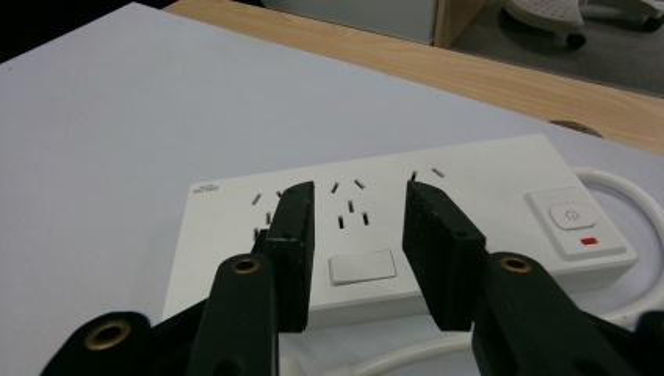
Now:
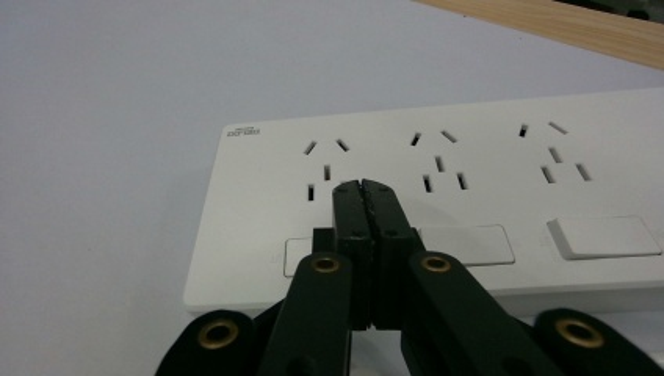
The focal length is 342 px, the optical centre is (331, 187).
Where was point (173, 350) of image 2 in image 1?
on the gripper
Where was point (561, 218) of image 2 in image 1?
hidden
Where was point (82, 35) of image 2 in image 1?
[66, 104]
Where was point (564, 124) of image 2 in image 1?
[442, 169]
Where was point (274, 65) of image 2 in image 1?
[233, 124]
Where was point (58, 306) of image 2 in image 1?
[61, 339]
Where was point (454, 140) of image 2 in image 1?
[363, 186]
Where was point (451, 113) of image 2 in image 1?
[363, 165]
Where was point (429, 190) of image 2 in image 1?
[342, 227]
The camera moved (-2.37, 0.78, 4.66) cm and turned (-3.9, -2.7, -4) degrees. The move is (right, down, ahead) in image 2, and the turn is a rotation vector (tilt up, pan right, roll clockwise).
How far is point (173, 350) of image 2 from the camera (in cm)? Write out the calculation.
Match in image 1: it moves with the camera, so can't triangulate
Depth ≈ 5.3 cm
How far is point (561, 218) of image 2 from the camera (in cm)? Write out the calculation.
Match in image 1: hidden, so can't triangulate
Depth ≈ 11.0 cm
